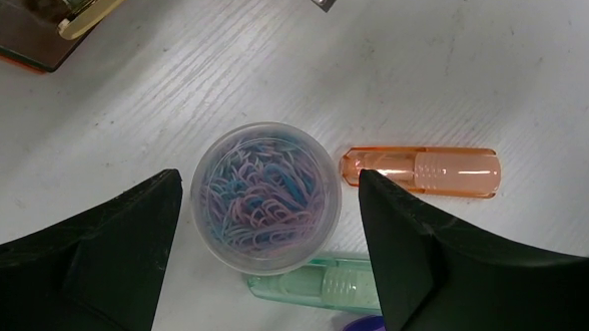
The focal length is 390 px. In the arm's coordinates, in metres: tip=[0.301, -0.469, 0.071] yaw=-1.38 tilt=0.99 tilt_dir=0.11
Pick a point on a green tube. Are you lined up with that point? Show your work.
Green tube: at (336, 284)
Where the gripper would land, going straight down: (264, 177)
Error right in the picture: about 0.038 m
Error up in the picture: about -0.053 m
Picture right, in the arm's axes = (cos(yaw), sin(yaw)) = (cos(-1.38), sin(-1.38)) = (0.190, -0.982)
Picture up, in the arm's axes = (-sin(yaw), cos(yaw)) = (0.982, 0.190)
Move = error right * picture right + error up * picture up = 0.038 * (0.190, -0.982) + (-0.053) * (0.982, 0.190) = (-0.045, -0.047) m
Goal = tip + move = (0.301, -0.469) + (-0.045, -0.047) = (0.256, -0.516) m
Length of the move = sqrt((-0.045)^2 + (-0.047)^2) = 0.065 m
Lined up (within 0.02 m)? 0.065 >= 0.02, so no
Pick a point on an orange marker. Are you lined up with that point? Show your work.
Orange marker: at (447, 172)
Where the gripper would land, going straight down: (264, 177)
Error right in the picture: about 0.097 m
Error up in the picture: about 0.002 m
Picture right, in the arm's axes = (cos(yaw), sin(yaw)) = (cos(-1.38), sin(-1.38)) = (0.190, -0.982)
Picture up, in the arm's axes = (-sin(yaw), cos(yaw)) = (0.982, 0.190)
Move = error right * picture right + error up * picture up = 0.097 * (0.190, -0.982) + 0.002 * (0.982, 0.190) = (0.020, -0.095) m
Goal = tip + move = (0.301, -0.469) + (0.020, -0.095) = (0.321, -0.564) m
Length of the move = sqrt(0.020^2 + (-0.095)^2) = 0.097 m
Lined up (within 0.02 m)? 0.097 >= 0.02, so no
